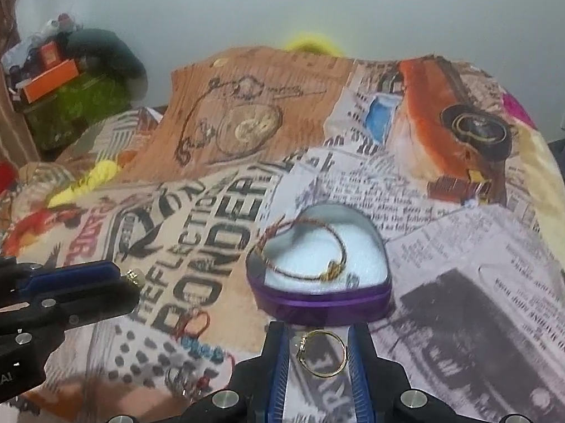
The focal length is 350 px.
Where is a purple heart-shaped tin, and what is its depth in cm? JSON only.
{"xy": [324, 304], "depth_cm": 21.1}
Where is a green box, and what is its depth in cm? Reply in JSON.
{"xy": [67, 104], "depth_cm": 115.4}
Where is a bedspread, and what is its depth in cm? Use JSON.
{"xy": [462, 271], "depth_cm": 23.9}
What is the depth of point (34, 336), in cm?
8.7
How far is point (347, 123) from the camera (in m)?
0.522
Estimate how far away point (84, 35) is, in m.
1.092
